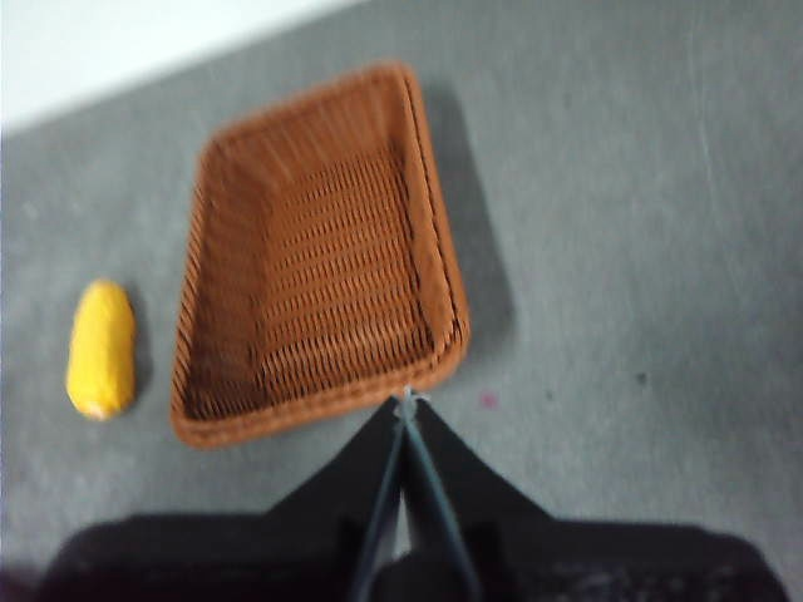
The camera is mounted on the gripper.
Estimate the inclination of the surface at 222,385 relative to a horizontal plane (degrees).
~68°
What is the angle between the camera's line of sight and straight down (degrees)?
~36°
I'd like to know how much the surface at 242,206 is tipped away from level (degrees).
~58°
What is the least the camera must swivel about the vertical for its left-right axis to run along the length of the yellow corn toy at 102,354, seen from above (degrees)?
~74°
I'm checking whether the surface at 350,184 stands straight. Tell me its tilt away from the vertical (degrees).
~87°
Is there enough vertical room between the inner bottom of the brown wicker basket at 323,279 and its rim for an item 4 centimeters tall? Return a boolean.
True
